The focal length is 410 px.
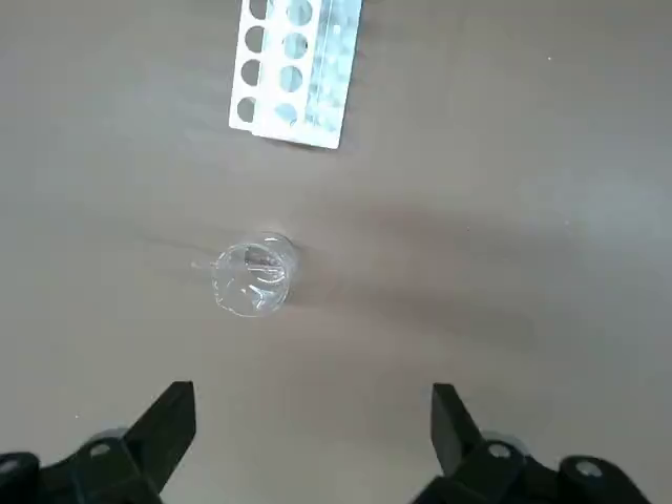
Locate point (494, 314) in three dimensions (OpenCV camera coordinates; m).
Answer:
(0.194, 0.070, 0.505)

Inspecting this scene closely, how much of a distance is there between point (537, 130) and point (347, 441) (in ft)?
1.50

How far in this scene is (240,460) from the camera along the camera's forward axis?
1.839 feet

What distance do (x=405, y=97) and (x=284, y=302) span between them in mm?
284

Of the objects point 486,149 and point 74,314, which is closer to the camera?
point 486,149

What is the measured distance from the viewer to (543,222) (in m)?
0.48

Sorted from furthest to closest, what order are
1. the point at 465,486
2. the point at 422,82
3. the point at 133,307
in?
the point at 133,307, the point at 422,82, the point at 465,486

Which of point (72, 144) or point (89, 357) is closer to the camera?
point (72, 144)

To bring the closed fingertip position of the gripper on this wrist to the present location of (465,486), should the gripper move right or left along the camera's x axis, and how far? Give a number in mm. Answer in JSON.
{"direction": "right", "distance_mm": 33}

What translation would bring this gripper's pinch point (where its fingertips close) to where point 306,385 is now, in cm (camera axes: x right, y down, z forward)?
(-3.3, 11.7, 37.8)

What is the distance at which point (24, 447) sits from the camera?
1.871ft

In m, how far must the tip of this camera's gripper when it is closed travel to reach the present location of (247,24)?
0.34

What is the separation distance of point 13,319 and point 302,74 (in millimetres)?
496

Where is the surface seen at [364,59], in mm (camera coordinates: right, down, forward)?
(30, -222, 452)

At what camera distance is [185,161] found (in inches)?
19.00

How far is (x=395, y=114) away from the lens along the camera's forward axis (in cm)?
46.3

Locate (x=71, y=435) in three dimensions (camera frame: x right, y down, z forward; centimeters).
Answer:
(-37.1, 24.8, 56.4)

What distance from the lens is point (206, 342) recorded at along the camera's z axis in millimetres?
528

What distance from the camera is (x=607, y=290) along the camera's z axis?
0.49m

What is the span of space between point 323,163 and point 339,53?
0.12 m

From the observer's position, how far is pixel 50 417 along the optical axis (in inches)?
22.01

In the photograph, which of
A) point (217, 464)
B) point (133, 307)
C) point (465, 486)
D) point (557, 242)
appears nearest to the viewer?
point (465, 486)

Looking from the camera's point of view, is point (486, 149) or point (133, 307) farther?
point (133, 307)

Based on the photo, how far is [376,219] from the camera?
19.19 inches

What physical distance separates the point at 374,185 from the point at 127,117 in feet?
0.99

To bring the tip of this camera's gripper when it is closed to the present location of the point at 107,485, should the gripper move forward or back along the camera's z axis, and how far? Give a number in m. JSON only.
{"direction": "back", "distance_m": 0.076}

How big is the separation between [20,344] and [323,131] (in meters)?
0.49
